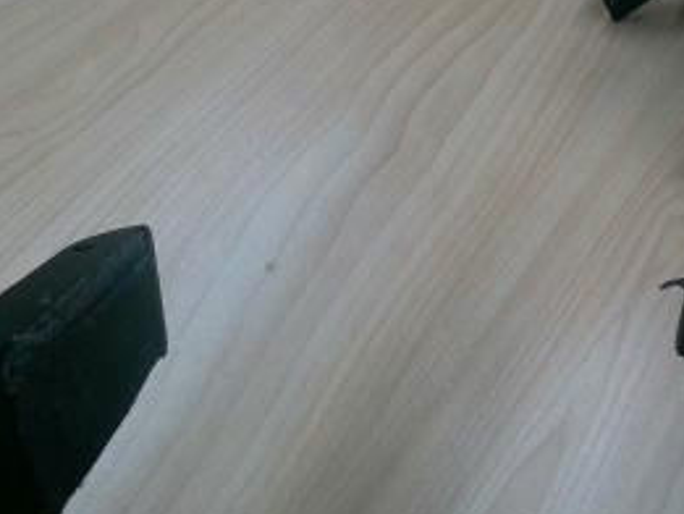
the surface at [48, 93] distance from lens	24 cm.
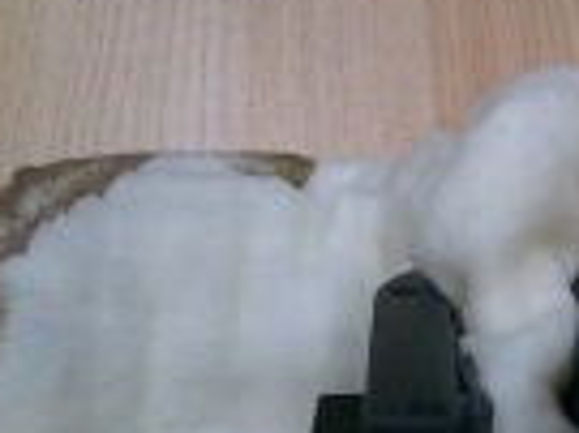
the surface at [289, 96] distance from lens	14 cm.
